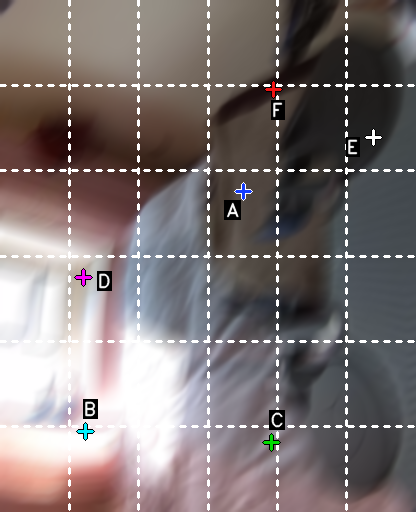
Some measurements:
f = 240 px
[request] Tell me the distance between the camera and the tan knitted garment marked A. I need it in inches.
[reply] about 9.5 inches
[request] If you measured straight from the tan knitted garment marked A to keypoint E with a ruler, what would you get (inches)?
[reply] about 8.1 inches
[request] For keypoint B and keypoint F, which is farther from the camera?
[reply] keypoint B
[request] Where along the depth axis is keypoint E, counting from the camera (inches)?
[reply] about 1.6 inches
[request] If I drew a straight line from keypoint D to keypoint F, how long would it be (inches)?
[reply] about 85.2 inches
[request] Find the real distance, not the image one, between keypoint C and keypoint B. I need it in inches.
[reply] about 48.2 inches
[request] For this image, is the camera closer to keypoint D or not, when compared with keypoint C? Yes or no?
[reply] no
